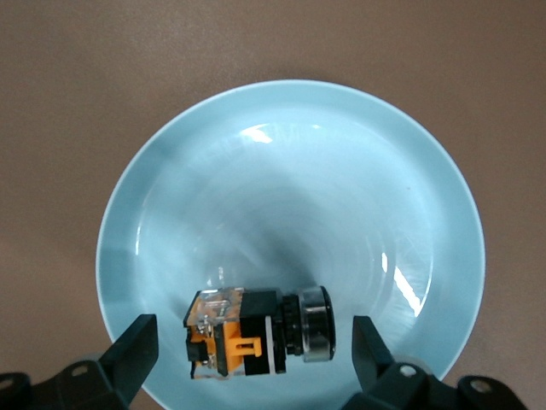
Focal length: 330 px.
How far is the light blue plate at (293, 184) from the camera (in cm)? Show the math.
Physical size ≈ 18.1 cm
Opposite edges: (98, 245), (483, 245)
Size in pixels = 483 − 98 = 385 px
Distance from the camera = focal length × physical size / size in pixels = 330 × 18.1 / 385 = 15.5 cm
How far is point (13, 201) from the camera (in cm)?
16.8
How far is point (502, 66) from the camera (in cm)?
16.4
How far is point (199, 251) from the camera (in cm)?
17.1
